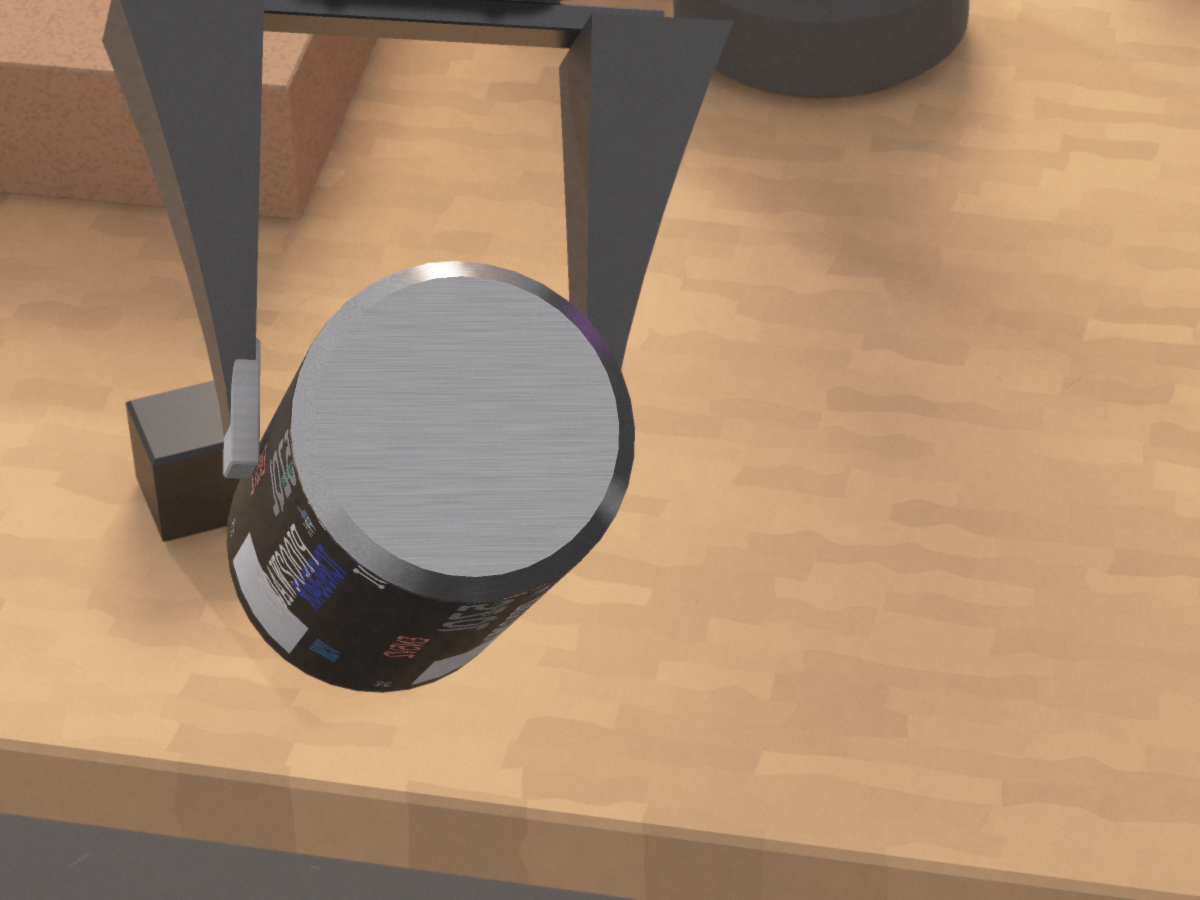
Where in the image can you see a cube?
(181, 459)

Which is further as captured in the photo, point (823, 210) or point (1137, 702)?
point (823, 210)

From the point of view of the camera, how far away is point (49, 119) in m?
1.062

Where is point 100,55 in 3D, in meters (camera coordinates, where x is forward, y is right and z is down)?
(1.054, -0.150, -0.119)

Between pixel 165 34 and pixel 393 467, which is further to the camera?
pixel 165 34

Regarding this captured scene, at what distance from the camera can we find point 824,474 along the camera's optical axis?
974 millimetres

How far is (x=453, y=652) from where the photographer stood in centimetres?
72.0

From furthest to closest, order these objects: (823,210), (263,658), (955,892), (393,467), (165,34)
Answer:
(823,210), (263,658), (955,892), (165,34), (393,467)

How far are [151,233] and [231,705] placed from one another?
0.696ft

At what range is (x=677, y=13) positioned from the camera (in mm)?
1132

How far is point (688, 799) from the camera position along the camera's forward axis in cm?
87.9

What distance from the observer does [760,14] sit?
3.590ft

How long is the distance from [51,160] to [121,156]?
2.3 centimetres

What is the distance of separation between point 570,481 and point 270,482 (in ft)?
0.213

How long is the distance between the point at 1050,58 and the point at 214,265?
0.486m

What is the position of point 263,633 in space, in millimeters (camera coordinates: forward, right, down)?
(757, -73, 40)

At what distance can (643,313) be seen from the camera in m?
1.033

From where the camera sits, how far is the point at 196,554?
0.955 meters
